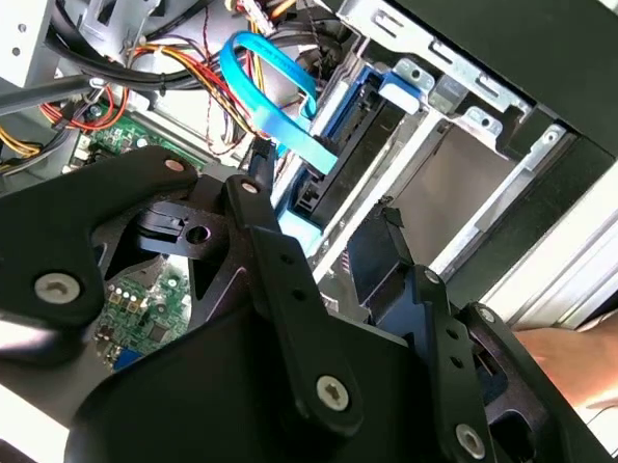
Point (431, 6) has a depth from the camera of 141 mm.
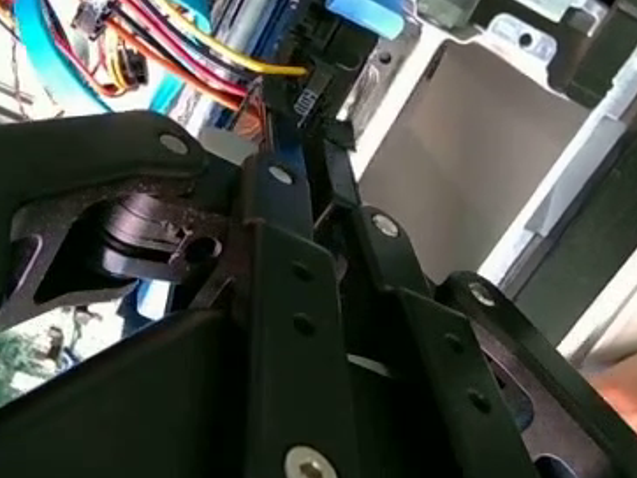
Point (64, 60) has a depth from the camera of 142 mm.
